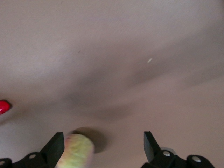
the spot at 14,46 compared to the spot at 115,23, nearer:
the spot at 115,23
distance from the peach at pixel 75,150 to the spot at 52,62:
6.8 in
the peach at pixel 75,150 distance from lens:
10.3 in
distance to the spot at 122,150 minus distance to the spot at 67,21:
3.7 in
